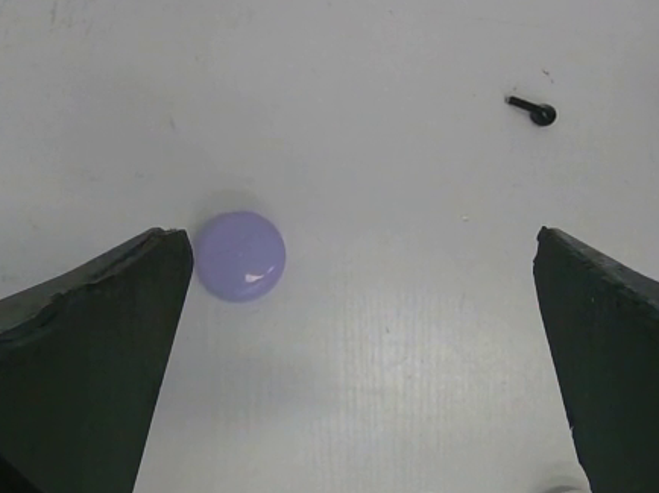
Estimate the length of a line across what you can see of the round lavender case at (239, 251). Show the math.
Real span: about 4.7 cm
Opposite edges: (239, 213), (239, 301)
Span in the image = 301 - 213 = 88 px
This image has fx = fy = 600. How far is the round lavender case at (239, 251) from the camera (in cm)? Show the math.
Depth = focal length * real span / span in the image = 600 * 4.7 / 88 = 32.0 cm
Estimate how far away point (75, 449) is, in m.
0.093
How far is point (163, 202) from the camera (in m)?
0.333
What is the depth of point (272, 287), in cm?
32.6
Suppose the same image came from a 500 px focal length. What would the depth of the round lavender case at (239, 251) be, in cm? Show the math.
Depth = focal length * real span / span in the image = 500 * 4.7 / 88 = 26.7 cm
